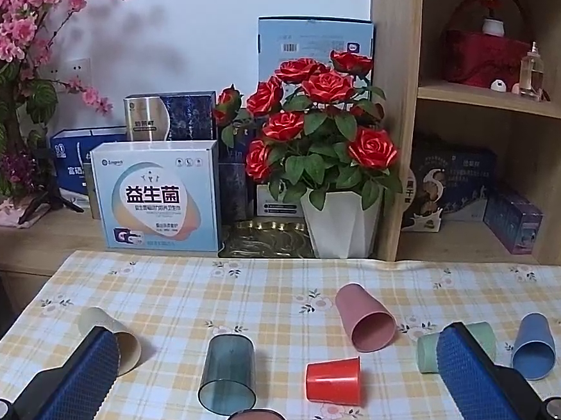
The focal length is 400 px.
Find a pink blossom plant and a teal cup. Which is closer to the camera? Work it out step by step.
Pink blossom plant: at (3, 32), depth ≈ 67.5 cm
Teal cup: at (227, 375), depth ≈ 42.5 cm
Compare the depths: 42.5 < 67.5
Closer: teal cup
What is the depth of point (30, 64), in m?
0.838
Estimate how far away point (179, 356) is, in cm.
53.3
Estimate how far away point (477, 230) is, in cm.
95.5
